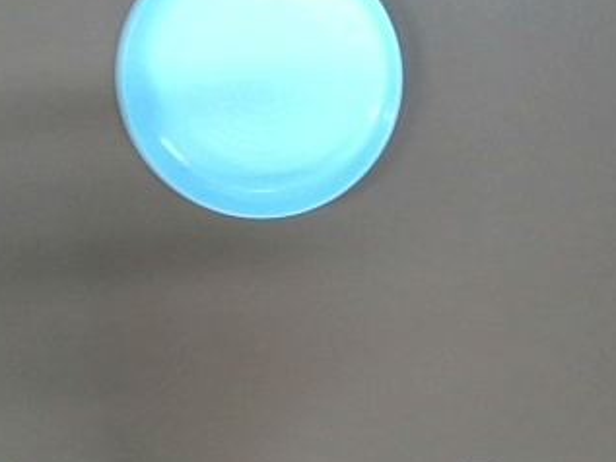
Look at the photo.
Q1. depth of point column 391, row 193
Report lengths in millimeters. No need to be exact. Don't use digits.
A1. five hundred twenty-nine millimetres

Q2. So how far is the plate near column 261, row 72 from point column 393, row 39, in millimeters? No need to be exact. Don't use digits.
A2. ninety millimetres

